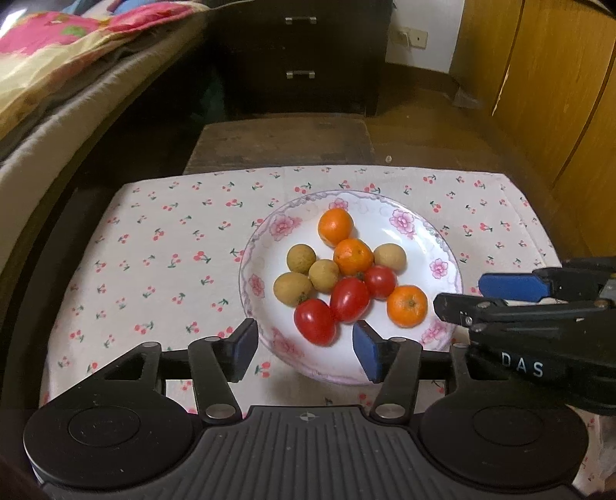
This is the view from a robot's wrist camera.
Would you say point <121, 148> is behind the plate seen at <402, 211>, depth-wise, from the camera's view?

Yes.

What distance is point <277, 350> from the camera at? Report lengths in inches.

Around 7.4 in.

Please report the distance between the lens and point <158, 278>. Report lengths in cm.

Around 25.5 cm.

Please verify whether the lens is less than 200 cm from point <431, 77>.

Yes.

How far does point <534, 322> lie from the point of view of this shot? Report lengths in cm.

Around 8.6 cm.

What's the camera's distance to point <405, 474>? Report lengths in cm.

Around 4.1 cm.

